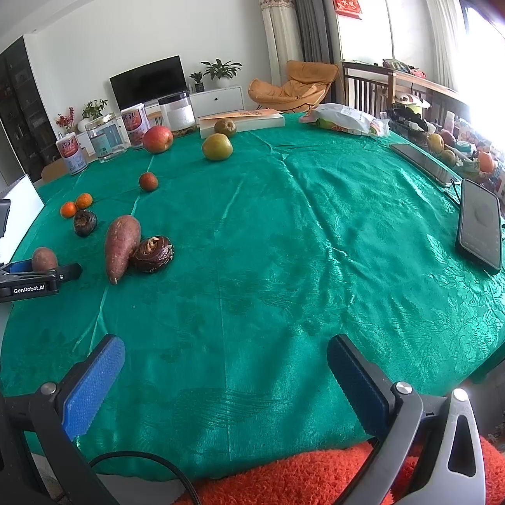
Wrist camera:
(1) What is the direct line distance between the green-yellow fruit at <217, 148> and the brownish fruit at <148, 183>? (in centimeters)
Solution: About 13.0 cm apart.
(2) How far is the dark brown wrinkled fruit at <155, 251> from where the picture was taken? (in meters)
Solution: Around 0.230 m.
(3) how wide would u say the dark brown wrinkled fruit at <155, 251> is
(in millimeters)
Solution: roughly 45 mm
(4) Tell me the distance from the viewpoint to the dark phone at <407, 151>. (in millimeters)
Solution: Looks like 342 mm.
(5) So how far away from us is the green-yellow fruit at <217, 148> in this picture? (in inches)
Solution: 14.6 in from the camera.
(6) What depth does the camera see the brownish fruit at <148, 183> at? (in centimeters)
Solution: It's about 34.9 cm away.
